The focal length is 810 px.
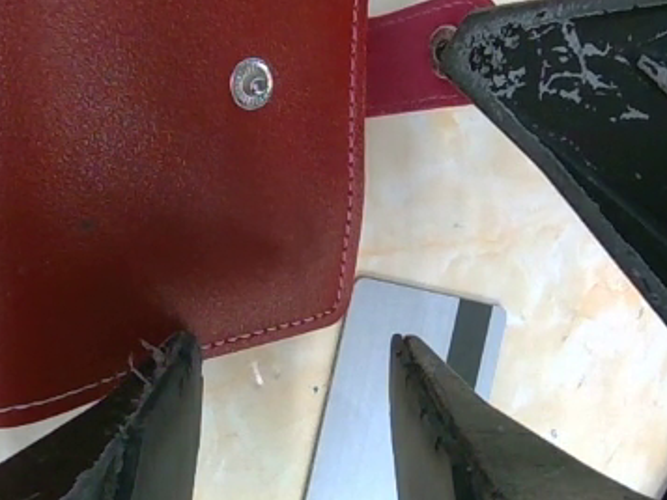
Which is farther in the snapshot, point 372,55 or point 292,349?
point 292,349

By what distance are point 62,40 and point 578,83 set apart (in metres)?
0.081

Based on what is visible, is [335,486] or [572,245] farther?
[572,245]

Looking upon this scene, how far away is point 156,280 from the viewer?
0.458 ft

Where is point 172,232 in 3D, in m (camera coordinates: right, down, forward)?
(-0.028, -0.003, 0.139)

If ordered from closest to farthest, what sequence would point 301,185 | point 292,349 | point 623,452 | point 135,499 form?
1. point 135,499
2. point 301,185
3. point 292,349
4. point 623,452

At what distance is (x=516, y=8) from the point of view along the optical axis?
13.5 centimetres

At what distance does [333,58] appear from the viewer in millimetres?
149

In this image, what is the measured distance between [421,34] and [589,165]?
0.041 m

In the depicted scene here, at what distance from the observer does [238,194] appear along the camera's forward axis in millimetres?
145

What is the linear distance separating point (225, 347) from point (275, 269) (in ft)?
0.058

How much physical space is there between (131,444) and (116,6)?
0.068 metres

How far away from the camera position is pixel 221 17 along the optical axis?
0.134 meters

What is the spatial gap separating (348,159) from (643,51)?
57mm

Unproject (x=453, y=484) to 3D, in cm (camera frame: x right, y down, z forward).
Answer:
(1.3, 2.5, 8.8)

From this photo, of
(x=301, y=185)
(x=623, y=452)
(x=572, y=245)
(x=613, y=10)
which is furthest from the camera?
(x=623, y=452)

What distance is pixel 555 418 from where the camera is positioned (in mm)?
241

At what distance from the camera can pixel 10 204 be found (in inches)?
4.78

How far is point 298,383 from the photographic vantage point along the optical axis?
0.600 ft

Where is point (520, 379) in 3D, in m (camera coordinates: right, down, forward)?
(0.052, 0.036, 0.229)

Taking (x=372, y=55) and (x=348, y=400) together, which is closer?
(x=372, y=55)

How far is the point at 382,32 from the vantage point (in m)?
0.156

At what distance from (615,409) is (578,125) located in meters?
0.152
